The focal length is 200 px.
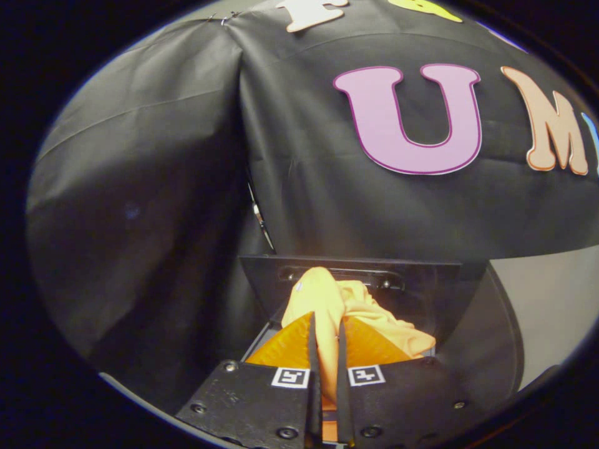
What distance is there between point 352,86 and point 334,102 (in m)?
0.060

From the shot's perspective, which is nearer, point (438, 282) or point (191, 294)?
point (438, 282)

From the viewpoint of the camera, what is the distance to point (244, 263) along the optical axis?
1.153ft

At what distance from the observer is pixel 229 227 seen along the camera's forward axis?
1.495 ft

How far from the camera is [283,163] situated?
1.495ft

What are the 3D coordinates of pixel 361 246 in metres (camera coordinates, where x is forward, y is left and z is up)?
(0.509, -0.160, -0.066)

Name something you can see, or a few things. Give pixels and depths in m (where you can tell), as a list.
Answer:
- yellow cloth [334, 306]
- dark upright panel [418, 280]: 0.232 m

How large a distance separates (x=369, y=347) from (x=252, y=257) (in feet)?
0.922

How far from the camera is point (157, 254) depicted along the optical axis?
12.57 inches

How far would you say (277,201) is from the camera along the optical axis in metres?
0.480

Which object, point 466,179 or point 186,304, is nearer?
point 466,179

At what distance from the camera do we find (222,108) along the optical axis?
1.131ft

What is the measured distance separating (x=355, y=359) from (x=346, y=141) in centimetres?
45.2

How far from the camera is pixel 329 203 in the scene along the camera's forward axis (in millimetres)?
498

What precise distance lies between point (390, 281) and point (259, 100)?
0.481 m

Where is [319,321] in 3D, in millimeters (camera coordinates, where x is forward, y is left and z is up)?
(118, -11, -72)

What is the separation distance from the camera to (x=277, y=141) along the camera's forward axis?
0.430 metres

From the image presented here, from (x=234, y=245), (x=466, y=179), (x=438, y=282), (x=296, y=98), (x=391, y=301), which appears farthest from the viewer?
(x=234, y=245)
